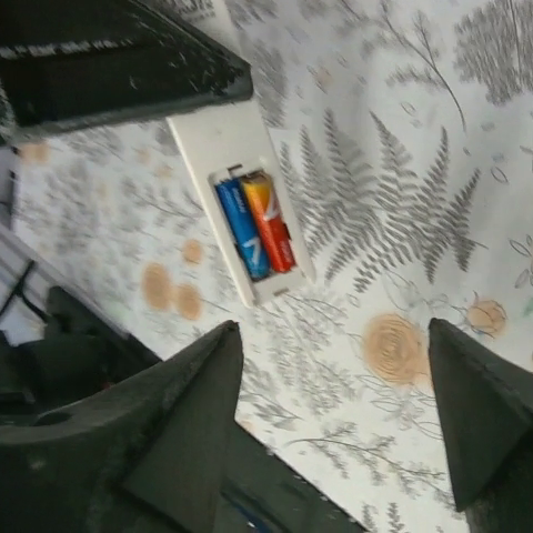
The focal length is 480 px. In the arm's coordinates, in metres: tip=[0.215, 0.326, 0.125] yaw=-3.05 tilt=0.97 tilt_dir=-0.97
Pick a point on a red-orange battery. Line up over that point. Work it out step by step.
Red-orange battery: at (255, 182)
Where the gripper would land: (468, 294)
Offset right in the picture ≈ -0.056 m
Offset up in the picture ≈ 0.051 m
Picture right, in the arm's axes = (cos(yaw), sin(yaw)) = (cos(-3.05), sin(-3.05)) = (-0.996, -0.091)
Picture up, in the arm's axes = (-sin(yaw), cos(yaw)) = (0.091, -0.996)
Move = offset right · picture right + offset up · picture up = -0.056 · (-0.996, -0.091) + 0.051 · (0.091, -0.996) = (0.060, -0.046) m
Target = tip + move = (0.215, 0.326) + (0.060, -0.046) = (0.275, 0.280) m
Distance to move = √(0.060² + (-0.046)²) = 0.076 m
Lined up before moving (within 0.02 m)? 0.076 ≥ 0.02, so no
